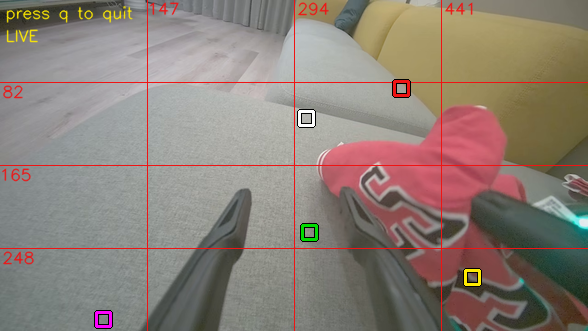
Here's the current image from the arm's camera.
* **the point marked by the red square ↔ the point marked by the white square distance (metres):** 0.654
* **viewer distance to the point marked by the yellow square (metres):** 0.104
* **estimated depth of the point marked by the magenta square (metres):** 0.140
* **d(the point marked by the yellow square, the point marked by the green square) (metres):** 0.132
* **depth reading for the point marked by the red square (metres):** 0.866
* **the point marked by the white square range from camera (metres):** 0.405
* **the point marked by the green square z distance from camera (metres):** 0.214
